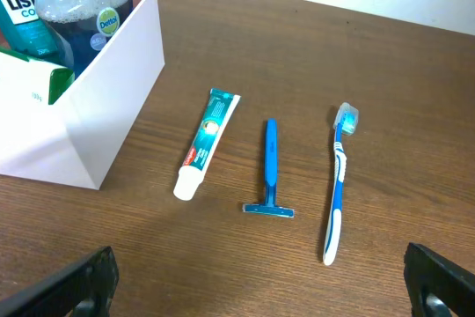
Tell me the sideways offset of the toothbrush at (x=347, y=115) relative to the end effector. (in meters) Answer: right by 0.103
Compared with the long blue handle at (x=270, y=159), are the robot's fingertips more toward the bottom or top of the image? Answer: bottom
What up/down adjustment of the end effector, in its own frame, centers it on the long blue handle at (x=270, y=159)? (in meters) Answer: down by 0.040
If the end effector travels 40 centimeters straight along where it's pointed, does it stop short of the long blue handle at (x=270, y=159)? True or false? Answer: false
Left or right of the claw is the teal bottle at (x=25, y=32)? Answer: left
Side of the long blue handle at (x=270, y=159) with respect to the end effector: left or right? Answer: right
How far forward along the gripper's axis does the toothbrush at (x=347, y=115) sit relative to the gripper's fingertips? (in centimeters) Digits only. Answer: 24.0
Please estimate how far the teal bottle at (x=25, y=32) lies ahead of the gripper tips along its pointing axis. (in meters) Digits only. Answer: 0.205
